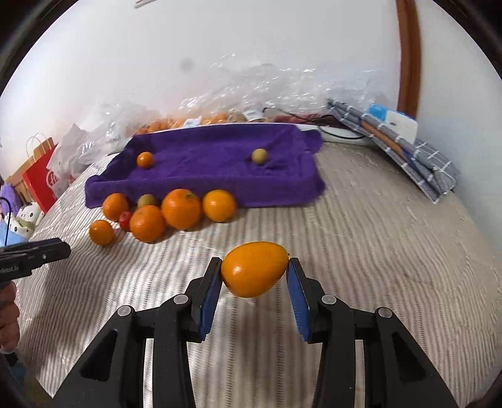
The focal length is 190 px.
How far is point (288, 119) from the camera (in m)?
0.412
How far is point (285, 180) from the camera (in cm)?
19.7
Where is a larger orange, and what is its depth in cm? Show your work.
Location: (253, 266)
Edge pixels: (226, 285), (283, 247)
Size in pixels = √((283 - 226)² + (285 - 247)²) = 69 px
Real size ≈ 4.1 cm
Depth = focal length · real size / size in pixels = 190 · 4.1 / 69 = 11.3 cm
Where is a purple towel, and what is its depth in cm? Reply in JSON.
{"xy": [203, 159], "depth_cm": 31.5}
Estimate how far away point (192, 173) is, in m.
0.280
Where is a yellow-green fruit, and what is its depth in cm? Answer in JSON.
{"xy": [145, 200], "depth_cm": 21.0}
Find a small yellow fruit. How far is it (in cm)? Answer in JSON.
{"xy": [259, 156], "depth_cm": 27.6}
